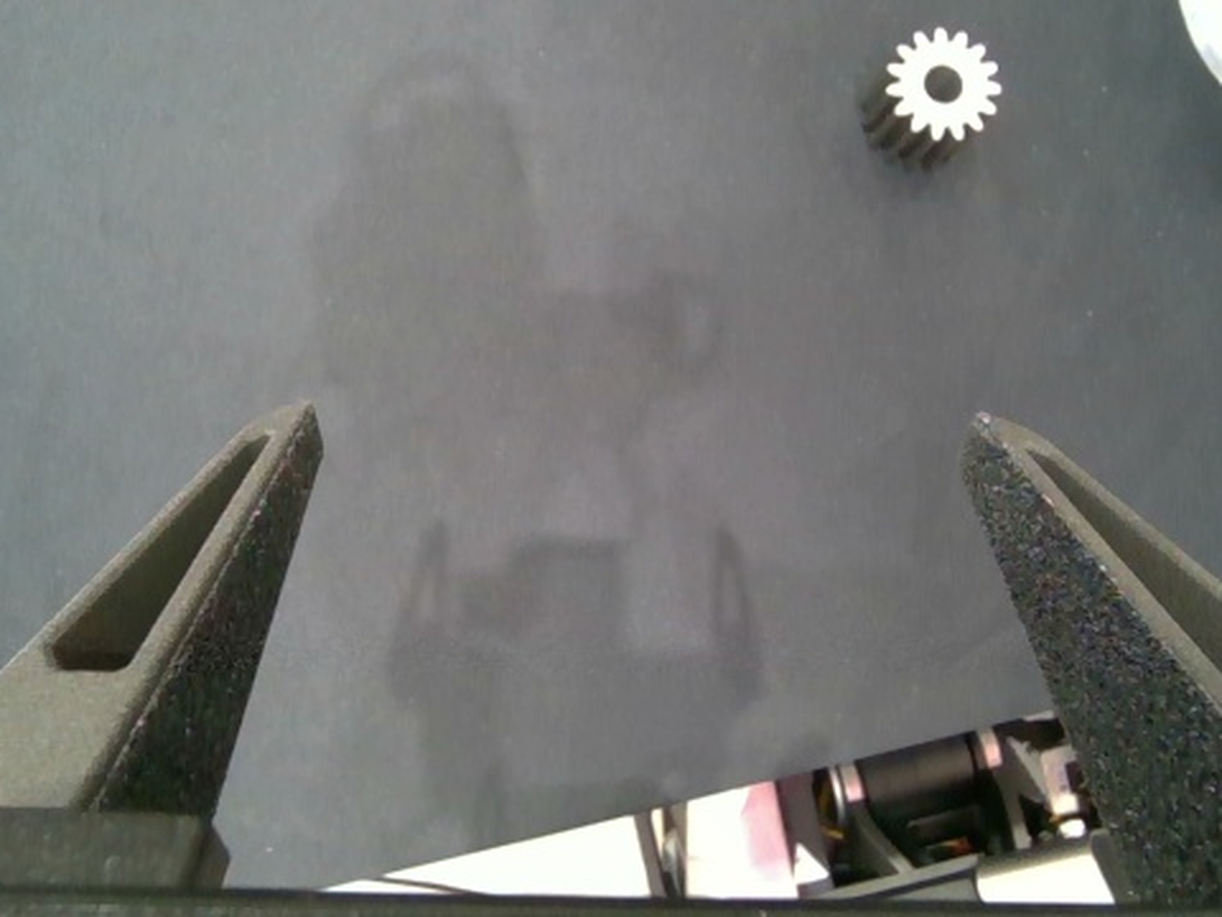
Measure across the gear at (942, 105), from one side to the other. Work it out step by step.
Real size ~ 4.1 cm
Edges: (886, 66), (978, 130)
Apparent size = sqrt((978 - 886)**2 + (130 - 66)**2) = 112 px
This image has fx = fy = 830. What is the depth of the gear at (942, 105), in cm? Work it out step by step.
Depth = focal length * real size / apparent size = 830 * 4.1 / 112 = 30.4 cm
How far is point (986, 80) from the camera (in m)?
0.30
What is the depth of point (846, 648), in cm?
31.2
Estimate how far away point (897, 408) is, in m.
0.32
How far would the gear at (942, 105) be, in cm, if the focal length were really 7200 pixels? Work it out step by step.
Depth = focal length * real size / apparent size = 7200 * 4.1 / 112 = 263.6 cm
